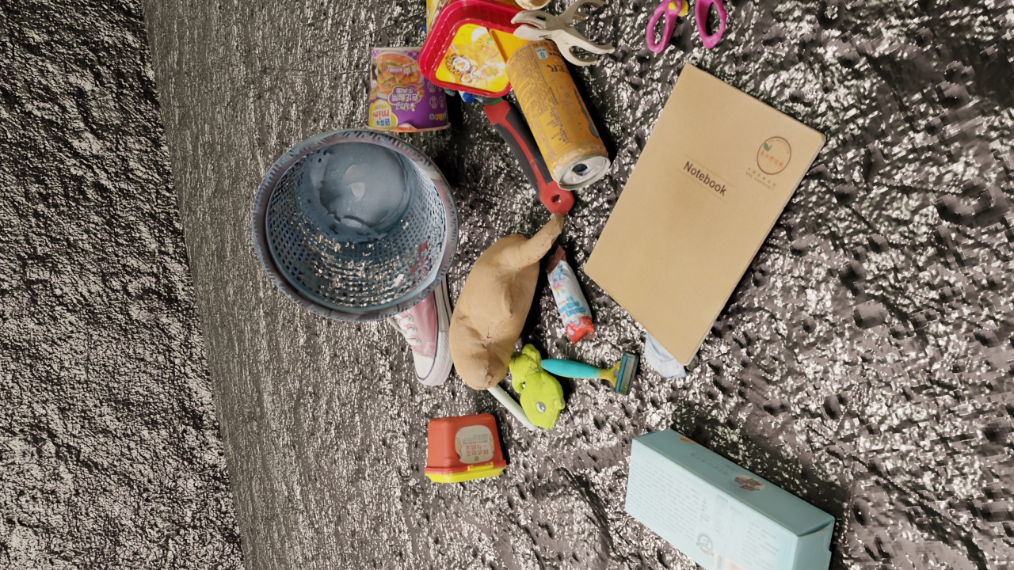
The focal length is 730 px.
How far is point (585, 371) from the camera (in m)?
0.730
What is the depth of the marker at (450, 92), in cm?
91.7
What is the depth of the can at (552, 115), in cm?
71.5
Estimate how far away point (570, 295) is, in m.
0.743
